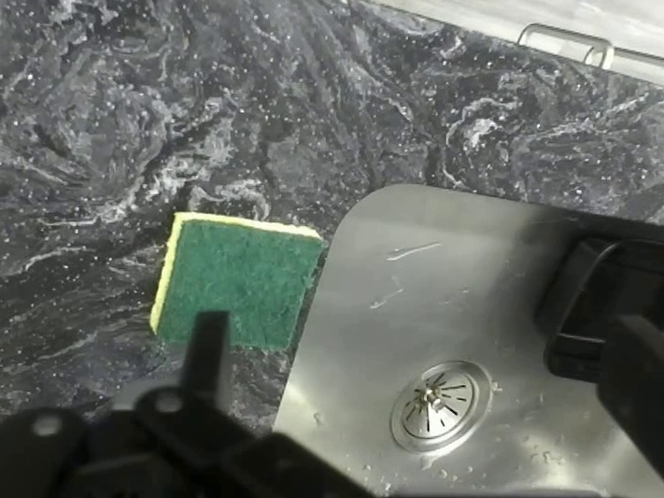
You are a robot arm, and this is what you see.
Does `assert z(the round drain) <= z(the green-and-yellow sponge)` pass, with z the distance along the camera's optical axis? no
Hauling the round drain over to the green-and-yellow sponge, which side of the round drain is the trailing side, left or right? right
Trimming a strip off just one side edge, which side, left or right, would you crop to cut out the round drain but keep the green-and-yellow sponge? right
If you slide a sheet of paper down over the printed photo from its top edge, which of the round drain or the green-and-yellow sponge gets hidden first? the green-and-yellow sponge
